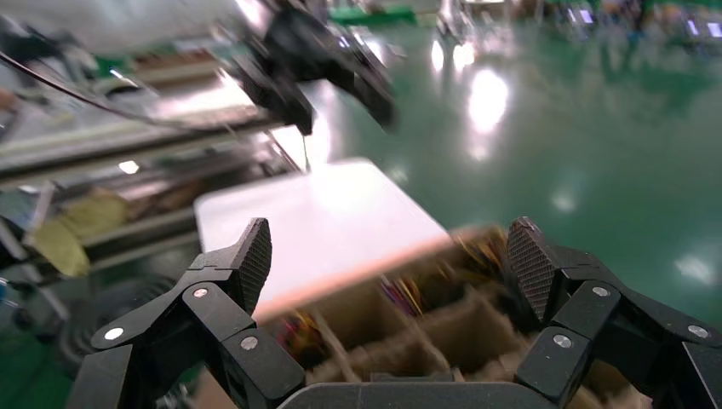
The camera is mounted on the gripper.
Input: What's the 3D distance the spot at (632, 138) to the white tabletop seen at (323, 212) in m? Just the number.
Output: 3.04
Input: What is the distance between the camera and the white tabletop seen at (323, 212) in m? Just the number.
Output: 1.02
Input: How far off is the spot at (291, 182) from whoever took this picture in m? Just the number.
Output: 1.15
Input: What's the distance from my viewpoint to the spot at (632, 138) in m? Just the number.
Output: 2.96
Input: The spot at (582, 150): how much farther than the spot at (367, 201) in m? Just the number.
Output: 1.76
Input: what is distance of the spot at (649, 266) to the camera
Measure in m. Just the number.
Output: 1.85
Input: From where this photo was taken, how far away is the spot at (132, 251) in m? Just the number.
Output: 1.28
